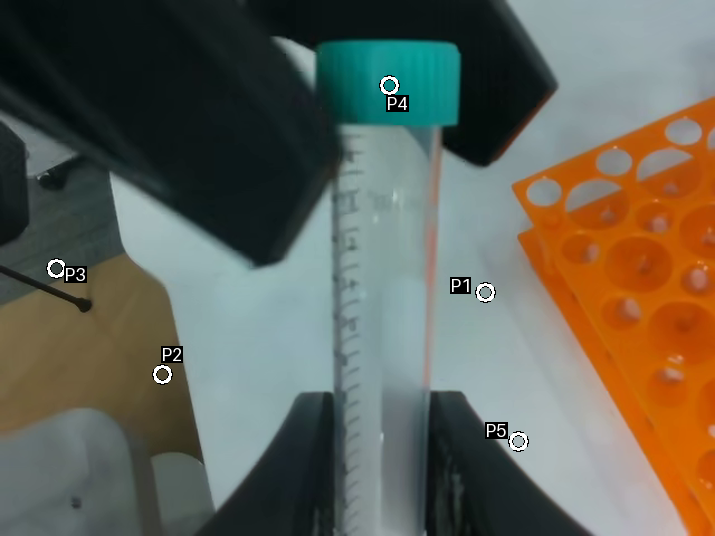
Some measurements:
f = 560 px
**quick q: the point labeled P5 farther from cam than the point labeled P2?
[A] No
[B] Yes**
[A] No

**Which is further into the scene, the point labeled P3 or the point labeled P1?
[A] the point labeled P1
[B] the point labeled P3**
[B] the point labeled P3

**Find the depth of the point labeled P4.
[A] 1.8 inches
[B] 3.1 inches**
[B] 3.1 inches

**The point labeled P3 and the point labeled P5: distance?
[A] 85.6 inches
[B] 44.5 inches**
[B] 44.5 inches

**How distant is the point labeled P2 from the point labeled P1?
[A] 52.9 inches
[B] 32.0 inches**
[B] 32.0 inches

